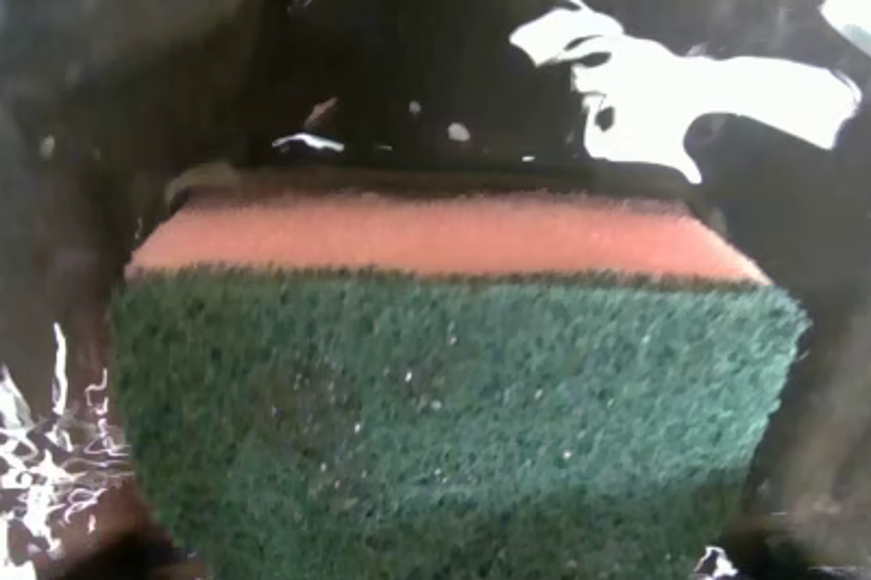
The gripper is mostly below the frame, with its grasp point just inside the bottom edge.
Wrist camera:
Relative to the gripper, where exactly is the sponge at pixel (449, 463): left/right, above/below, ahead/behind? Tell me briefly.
About 0.1 centimeters right, 2.9 centimeters up and 1.6 centimeters back.

